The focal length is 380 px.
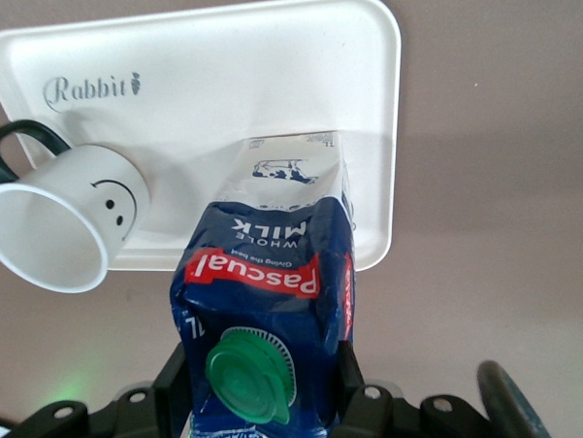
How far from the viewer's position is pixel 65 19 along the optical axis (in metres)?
0.265

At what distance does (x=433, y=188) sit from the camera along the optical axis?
0.301 m

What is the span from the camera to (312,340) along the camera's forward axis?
0.133 meters

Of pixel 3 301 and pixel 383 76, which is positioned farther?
pixel 3 301

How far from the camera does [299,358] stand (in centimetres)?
13.4

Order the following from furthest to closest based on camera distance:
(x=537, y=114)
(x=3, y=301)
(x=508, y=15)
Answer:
(x=3, y=301)
(x=537, y=114)
(x=508, y=15)

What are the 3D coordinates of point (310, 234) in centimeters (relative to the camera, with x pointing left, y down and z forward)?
(-0.8, 0.7, 16.5)

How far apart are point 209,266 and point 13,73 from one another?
10.41 inches

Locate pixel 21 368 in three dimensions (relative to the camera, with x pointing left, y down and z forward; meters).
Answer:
(0.380, 0.210, 0.520)

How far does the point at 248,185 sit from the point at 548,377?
0.402 metres

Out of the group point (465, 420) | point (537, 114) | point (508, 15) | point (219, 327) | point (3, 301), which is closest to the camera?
point (465, 420)

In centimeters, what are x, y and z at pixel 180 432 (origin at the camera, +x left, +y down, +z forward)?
(3.9, 7.5, 13.0)

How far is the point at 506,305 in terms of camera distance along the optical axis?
1.167 feet

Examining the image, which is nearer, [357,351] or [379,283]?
[379,283]

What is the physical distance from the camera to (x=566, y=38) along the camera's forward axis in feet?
0.773

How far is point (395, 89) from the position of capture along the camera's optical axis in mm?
260

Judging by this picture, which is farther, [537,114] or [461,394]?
[461,394]

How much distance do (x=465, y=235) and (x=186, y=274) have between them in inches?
10.16

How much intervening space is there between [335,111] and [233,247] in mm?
156

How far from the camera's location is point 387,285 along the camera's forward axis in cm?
36.0

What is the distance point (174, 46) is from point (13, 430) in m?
0.243

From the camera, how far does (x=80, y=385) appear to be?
20.65 inches

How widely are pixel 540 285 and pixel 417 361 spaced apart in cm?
15.1
